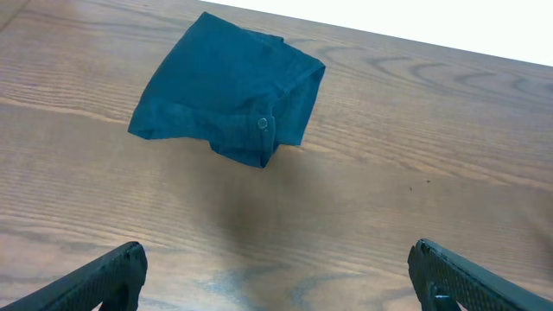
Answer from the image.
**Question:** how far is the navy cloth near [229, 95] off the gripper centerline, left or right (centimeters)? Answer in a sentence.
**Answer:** The sideways correction needed to align the end effector with the navy cloth near [229, 95] is 8.3 cm left.

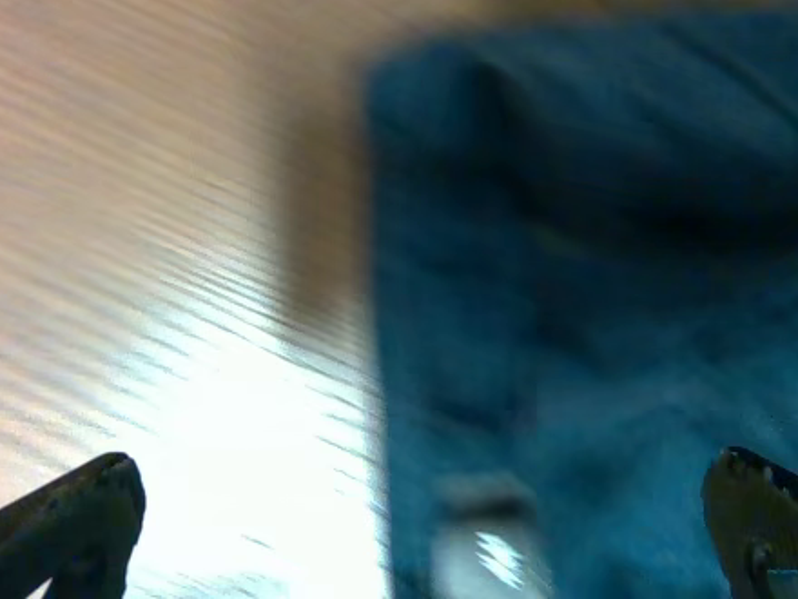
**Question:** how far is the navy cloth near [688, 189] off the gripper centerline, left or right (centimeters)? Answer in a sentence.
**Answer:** The sideways correction needed to align the end effector with the navy cloth near [688, 189] is 8.0 cm right.

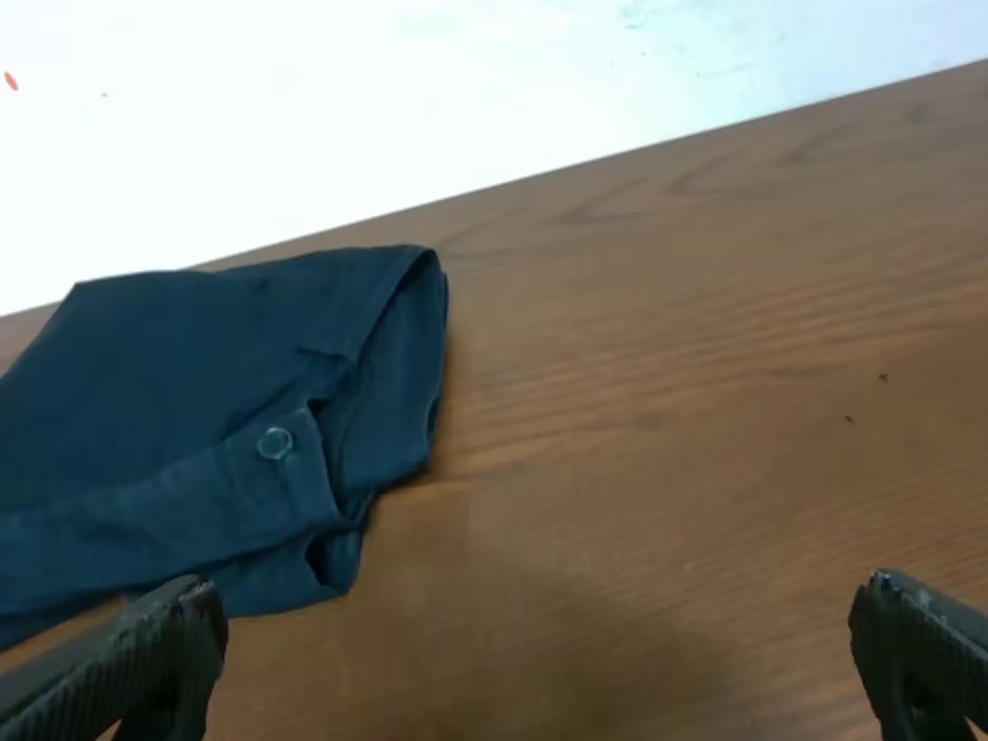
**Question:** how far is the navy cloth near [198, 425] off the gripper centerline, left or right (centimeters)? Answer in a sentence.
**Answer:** The sideways correction needed to align the end effector with the navy cloth near [198, 425] is 17.6 cm left.

